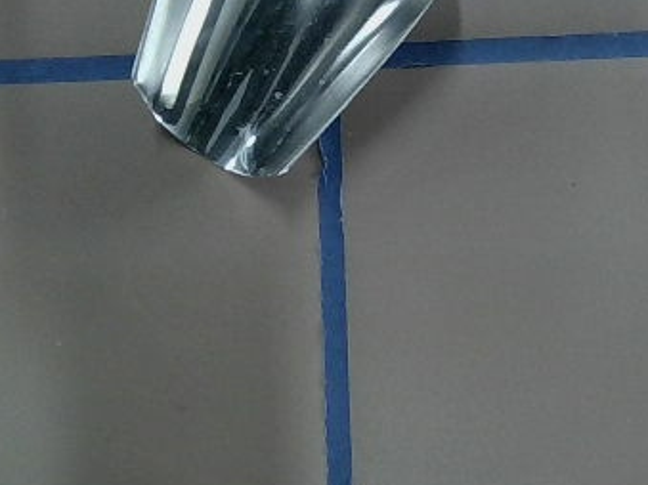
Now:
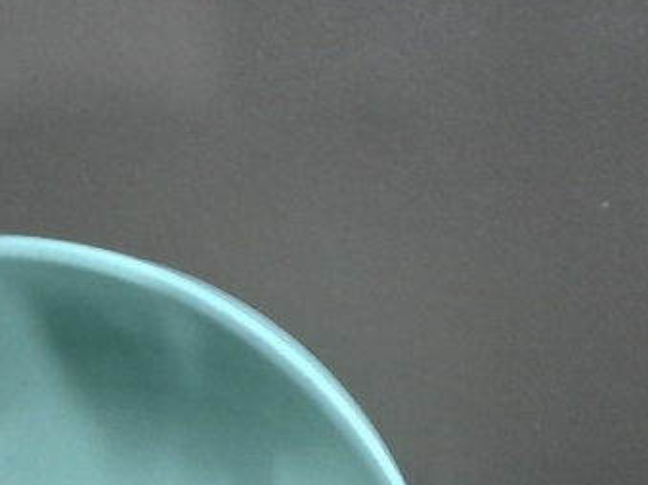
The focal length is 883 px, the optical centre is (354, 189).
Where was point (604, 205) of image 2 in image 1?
[58, 343]
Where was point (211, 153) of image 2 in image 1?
out of view
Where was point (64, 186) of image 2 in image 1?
out of view
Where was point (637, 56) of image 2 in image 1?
[74, 272]
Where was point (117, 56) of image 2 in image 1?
out of view
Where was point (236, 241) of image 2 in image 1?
out of view
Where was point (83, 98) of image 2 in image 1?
out of view
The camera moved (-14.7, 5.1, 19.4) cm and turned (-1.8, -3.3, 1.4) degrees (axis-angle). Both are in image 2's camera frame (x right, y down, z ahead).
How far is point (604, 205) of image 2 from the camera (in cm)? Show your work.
In image 1: (58, 343)
Lens distortion: small
Corrected for the turn = (58, 343) rotated by (1.8, 3.3, -1.4) degrees = (118, 319)
Parallax in x = 118 - 604 = -486 px
Pixels from centre = 118 - 354 = -236 px
Depth = (focal length * move right - pixels from centre * move ahead) / parallax = (883 * (-14.7) - (-236) * 19.4) / (-486) = (-12980.1 - (-4578.4)) / (-486) = -8401.7 / (-486) = 17.3 cm
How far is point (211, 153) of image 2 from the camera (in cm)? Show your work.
In image 1: out of view, so can't triangulate
Estimated depth ≈ 18.3 cm
